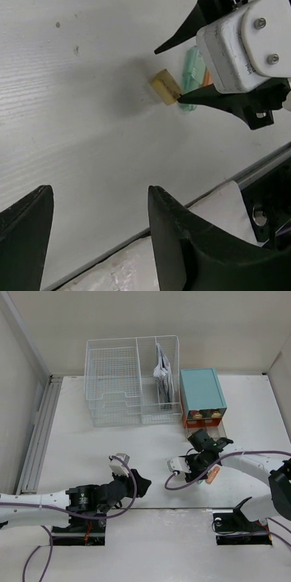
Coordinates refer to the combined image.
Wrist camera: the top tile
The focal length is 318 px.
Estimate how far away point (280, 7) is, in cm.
16.1
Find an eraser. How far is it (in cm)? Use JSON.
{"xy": [165, 88], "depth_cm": 33.6}
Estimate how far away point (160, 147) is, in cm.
33.5
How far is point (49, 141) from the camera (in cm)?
26.6
